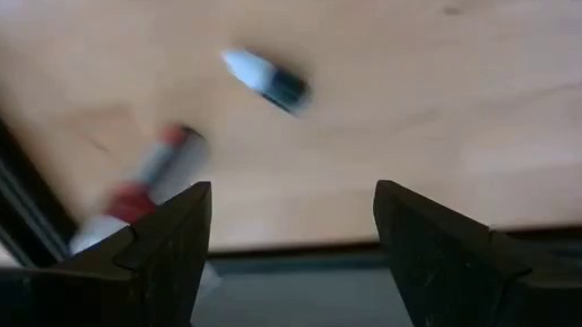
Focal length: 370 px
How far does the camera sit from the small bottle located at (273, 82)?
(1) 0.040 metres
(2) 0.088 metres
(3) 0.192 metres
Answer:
(3) 0.192 metres
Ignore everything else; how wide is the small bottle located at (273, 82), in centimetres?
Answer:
1.7 centimetres
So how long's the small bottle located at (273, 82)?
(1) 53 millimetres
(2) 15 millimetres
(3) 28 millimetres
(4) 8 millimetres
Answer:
(1) 53 millimetres
